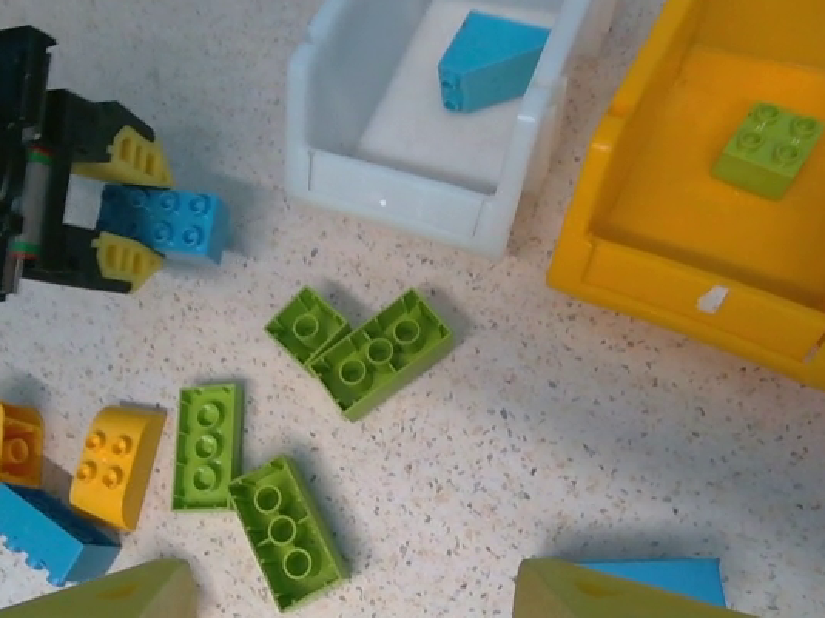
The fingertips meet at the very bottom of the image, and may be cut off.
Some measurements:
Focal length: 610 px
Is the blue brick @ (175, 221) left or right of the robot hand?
left
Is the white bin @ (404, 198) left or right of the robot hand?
right
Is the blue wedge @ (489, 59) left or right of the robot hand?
right
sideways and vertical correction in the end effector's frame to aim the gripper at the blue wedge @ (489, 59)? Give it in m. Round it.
right by 0.07, up by 0.08
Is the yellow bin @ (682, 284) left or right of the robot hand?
right
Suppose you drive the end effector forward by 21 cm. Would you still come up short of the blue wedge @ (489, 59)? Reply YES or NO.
YES.
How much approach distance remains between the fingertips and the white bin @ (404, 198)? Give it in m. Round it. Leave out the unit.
0.23
